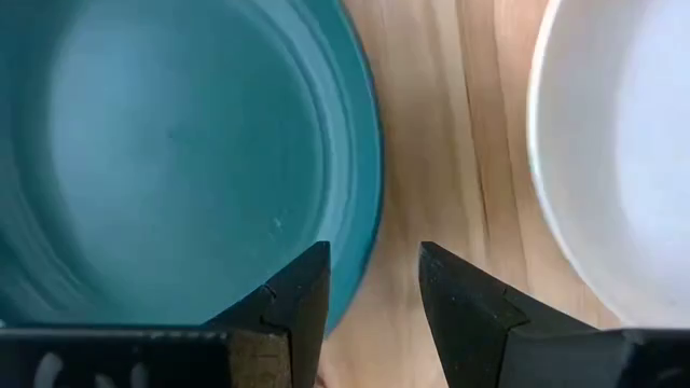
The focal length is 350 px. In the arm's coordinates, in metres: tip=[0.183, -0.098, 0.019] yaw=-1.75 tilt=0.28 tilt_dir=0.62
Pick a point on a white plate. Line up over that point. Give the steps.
White plate: pixel (609, 87)
Going straight down, the gripper lands at: (390, 227)
Gap right in the image ≈ 0.078 m
Gap up in the image ≈ 0.054 m
Image right, in the arm's axes = (cos(yaw), sin(yaw)) = (cos(-1.75), sin(-1.75)) = (-0.178, -0.984)
Image up, in the arm's axes = (-sin(yaw), cos(yaw)) = (0.984, -0.178)
Move = gap right × image right + gap up × image up = 0.078 × (-0.178, -0.984) + 0.054 × (0.984, -0.178) = (0.039, -0.086) m
Goal = tip + move = (0.183, -0.098) + (0.039, -0.086) = (0.222, -0.184) m
Length of the move = √(0.039² + (-0.086)²) = 0.094 m
Lined up to begin with (within 0.02 m)? 0.094 ≥ 0.02, so no
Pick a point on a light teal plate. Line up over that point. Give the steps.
Light teal plate: pixel (190, 134)
Going straight down, the gripper lands at: (390, 227)
Gap right in the image ≈ -0.090 m
Gap up in the image ≈ 0.040 m
Image right, in the arm's axes = (cos(yaw), sin(yaw)) = (cos(-1.75), sin(-1.75)) = (-0.178, -0.984)
Image up, in the arm's axes = (-sin(yaw), cos(yaw)) = (0.984, -0.178)
Move = gap right × image right + gap up × image up = -0.090 × (-0.178, -0.984) + 0.040 × (0.984, -0.178) = (0.055, 0.081) m
Goal = tip + move = (0.183, -0.098) + (0.055, 0.081) = (0.238, -0.017) m
Length of the move = √(0.055² + 0.081²) = 0.098 m
Lined up to begin with (within 0.02 m)? 0.098 ≥ 0.02, so no
